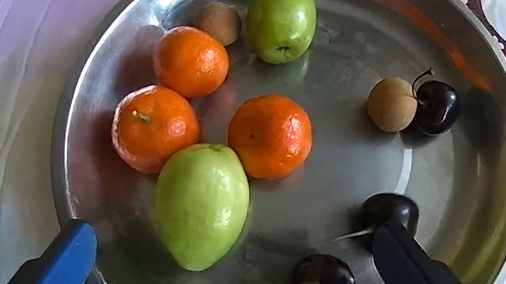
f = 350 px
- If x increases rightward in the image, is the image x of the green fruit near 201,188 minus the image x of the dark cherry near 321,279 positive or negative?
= negative
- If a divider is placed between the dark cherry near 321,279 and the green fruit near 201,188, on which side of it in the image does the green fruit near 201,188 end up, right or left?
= left
